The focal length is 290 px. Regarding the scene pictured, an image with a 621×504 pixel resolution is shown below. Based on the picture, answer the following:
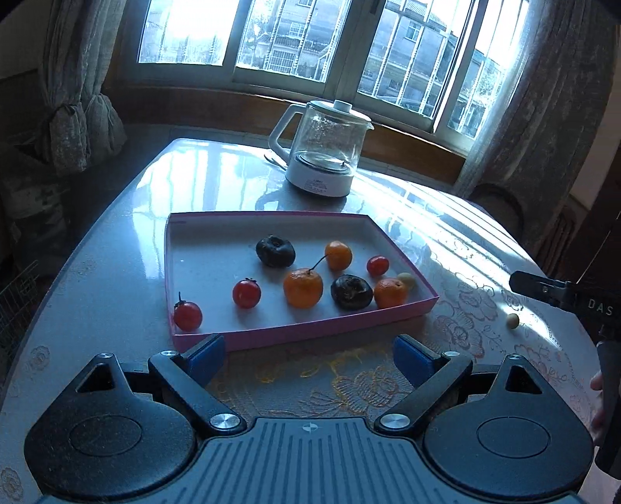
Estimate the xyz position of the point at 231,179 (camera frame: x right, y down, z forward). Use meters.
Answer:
(-0.149, -0.169, 0.516)

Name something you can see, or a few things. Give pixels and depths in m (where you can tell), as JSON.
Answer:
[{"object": "glass kettle", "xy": [323, 149]}, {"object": "small pale fruit", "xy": [406, 280]}, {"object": "pink tray", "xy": [310, 332], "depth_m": 0.266}]

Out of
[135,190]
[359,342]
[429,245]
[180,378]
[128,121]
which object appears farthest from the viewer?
[128,121]

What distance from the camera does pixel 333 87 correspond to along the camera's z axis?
102.6cm

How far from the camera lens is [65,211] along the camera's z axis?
36.84 inches

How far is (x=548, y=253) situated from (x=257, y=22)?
6.761 ft

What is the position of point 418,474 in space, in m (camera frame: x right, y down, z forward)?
(0.020, 0.039, 0.042)

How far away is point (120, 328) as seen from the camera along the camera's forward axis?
223 millimetres

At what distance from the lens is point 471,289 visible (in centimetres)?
43.3

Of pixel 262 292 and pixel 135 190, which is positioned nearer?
pixel 262 292

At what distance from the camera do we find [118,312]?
23.4 centimetres

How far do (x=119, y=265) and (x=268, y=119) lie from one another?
0.91 metres

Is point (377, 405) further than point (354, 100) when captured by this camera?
No

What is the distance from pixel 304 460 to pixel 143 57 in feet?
4.46

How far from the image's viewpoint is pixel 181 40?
31.39 inches

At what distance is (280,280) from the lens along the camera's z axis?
1.080ft

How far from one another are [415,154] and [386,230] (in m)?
0.81

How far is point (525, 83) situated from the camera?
0.78m
